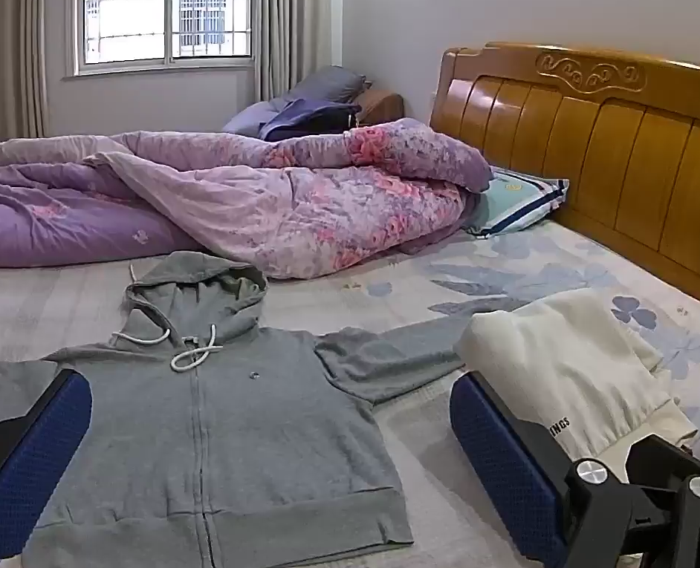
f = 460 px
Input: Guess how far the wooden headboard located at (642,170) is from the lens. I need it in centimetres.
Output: Estimated at 101.2 cm.
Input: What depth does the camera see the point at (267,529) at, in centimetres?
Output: 41.4 cm, roughly.
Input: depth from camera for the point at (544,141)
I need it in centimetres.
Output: It's 136.7 cm away.
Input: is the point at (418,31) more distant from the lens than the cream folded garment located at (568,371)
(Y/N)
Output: Y
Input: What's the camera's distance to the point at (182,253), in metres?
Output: Roughly 0.889 m.
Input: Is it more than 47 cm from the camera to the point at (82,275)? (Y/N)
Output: Y
